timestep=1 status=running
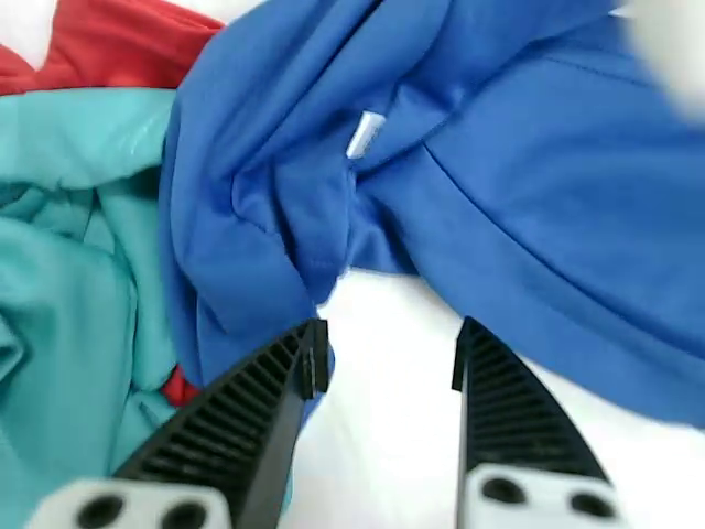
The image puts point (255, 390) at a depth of 0.103 m.
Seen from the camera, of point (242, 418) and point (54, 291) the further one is point (54, 291).
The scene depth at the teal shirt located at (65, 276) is 0.171 m.
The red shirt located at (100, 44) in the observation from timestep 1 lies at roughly 0.176 m from the camera.
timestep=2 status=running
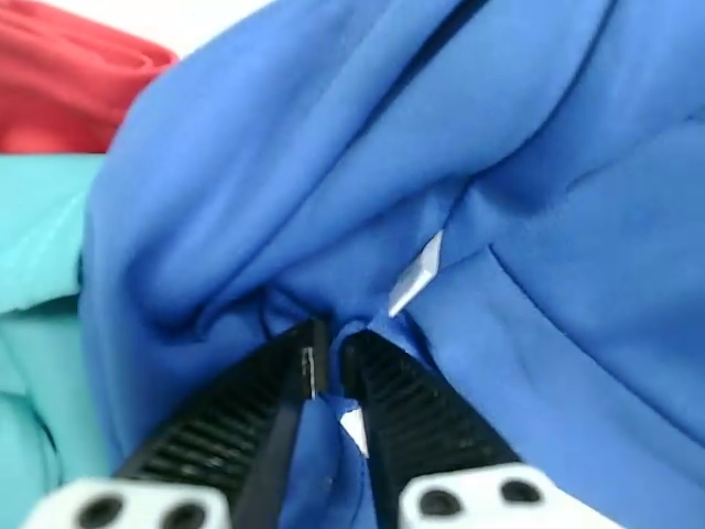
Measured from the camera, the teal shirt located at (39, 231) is 0.105 m away.
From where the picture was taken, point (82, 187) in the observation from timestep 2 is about 0.110 m away.
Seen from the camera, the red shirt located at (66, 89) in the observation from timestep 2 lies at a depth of 0.111 m.
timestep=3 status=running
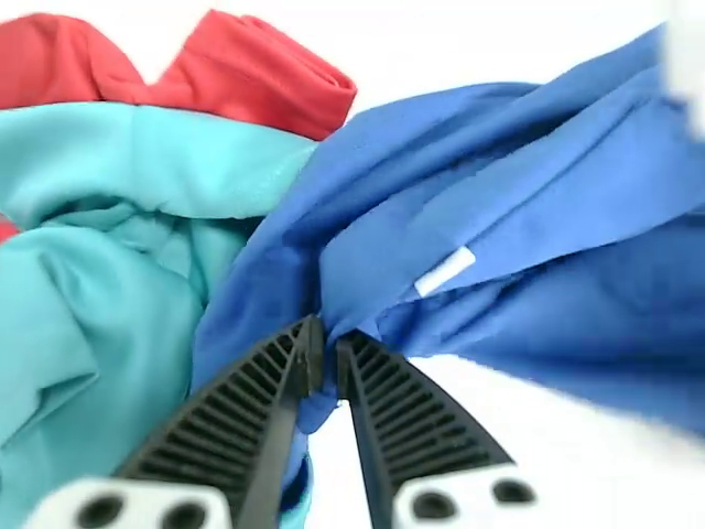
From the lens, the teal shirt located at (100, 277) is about 0.163 m away.
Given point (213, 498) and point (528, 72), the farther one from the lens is point (528, 72).
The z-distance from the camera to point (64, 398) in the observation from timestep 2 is 0.121 m.
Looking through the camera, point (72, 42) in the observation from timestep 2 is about 0.109 m away.
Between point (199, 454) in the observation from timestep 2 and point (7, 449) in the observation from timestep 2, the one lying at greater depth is point (7, 449) in the observation from timestep 2.
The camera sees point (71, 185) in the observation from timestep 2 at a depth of 0.112 m.
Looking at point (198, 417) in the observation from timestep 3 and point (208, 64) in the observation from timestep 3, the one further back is point (208, 64) in the observation from timestep 3.
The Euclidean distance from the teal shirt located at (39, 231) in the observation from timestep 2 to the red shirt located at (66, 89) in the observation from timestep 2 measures 0.032 m.
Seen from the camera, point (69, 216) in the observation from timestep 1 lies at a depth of 0.187 m.
